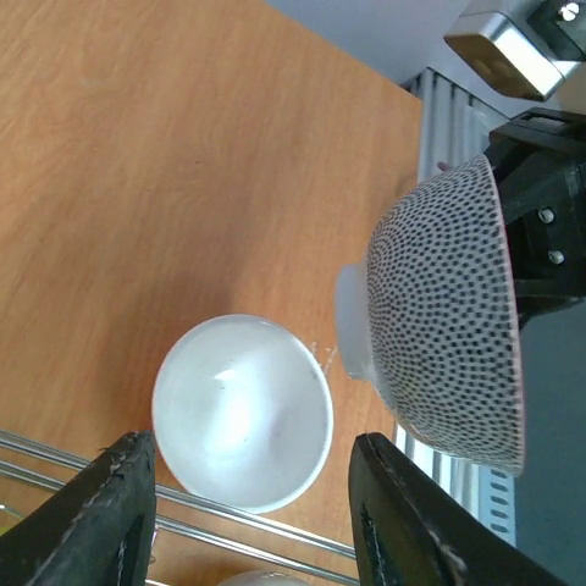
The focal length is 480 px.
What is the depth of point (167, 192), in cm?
38.0
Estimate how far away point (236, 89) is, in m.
0.450
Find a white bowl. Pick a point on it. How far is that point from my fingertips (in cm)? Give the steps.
Where the fingertips would meet: at (253, 458), depth ≈ 9.5 cm
White bowl: at (242, 409), depth ≈ 33.0 cm
Ahead = object depth - fingertip depth = 33.0 - 9.5 = 23.5 cm
Right of the fingertips ≈ -0.6 cm
Down from the fingertips ≈ 4.9 cm
Distance = sqrt(ahead^2 + right^2 + down^2) = sqrt(23.5^2 + (-0.6)^2 + 4.9^2) = 24.0 cm
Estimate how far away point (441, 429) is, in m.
0.148
